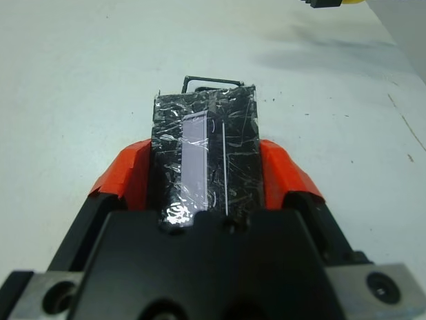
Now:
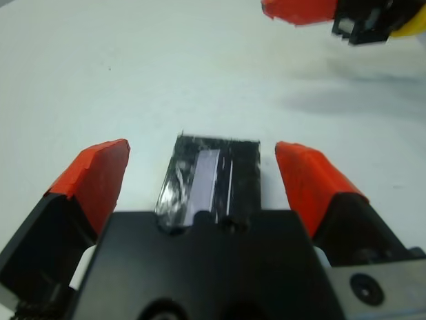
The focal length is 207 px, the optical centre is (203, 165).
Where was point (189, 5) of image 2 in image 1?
out of view
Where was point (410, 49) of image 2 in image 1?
[361, 18]
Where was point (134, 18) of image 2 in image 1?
out of view
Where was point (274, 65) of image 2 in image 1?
[247, 29]
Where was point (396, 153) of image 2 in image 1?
[342, 99]
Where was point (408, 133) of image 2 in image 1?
[352, 84]
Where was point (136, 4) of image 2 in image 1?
out of view
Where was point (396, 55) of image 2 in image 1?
[349, 23]
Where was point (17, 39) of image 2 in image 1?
out of view
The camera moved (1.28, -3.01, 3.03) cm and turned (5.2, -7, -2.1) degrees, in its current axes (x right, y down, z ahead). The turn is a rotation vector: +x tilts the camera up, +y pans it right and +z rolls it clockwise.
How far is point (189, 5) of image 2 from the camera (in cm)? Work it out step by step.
Match in image 1: out of view, so can't triangulate
Estimated depth ≈ 30.4 cm
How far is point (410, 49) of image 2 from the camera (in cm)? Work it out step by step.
Match in image 1: (361, 18)
Lens distortion: too large to triangulate
Estimated depth ≈ 22.2 cm
